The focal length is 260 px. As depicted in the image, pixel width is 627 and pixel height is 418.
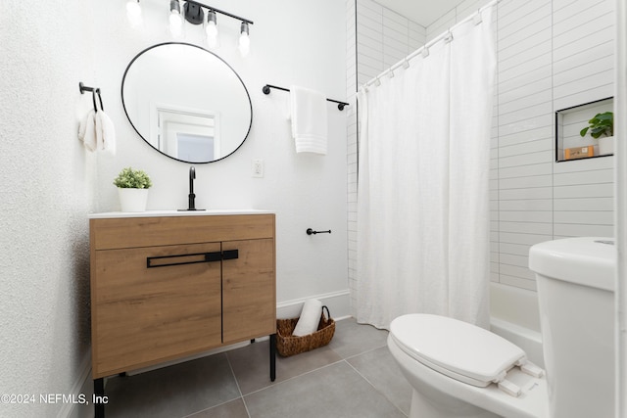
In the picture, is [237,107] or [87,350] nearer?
[87,350]

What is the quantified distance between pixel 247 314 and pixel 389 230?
41.0 inches

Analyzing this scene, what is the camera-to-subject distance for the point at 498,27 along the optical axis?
6.55ft

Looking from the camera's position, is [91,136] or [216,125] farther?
[216,125]

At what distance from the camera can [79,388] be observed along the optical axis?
1.02m

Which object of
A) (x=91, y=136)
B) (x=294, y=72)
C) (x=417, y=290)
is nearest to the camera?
(x=91, y=136)

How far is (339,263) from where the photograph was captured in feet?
6.72

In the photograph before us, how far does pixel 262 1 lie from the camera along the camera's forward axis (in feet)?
5.70

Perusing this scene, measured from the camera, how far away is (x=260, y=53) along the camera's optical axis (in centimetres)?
173

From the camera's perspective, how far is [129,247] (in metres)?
1.03

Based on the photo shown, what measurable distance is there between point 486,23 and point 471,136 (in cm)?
51

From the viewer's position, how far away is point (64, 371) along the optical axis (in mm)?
899

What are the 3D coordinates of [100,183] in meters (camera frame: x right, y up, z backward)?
(-1.10, 0.13, -1.33)

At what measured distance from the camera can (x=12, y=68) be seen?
0.63 meters

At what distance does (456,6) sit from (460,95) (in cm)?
153

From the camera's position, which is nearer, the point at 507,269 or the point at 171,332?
the point at 171,332

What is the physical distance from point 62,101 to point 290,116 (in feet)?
3.85

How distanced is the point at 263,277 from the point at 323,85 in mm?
1513

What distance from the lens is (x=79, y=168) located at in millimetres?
1087

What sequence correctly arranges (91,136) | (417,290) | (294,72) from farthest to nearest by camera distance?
(294,72) > (417,290) > (91,136)

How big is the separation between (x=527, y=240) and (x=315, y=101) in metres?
1.79

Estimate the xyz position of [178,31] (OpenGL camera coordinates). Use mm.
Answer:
(-748, 985, -1424)

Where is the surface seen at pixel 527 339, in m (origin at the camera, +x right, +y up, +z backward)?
(1.06, -0.64, -1.27)
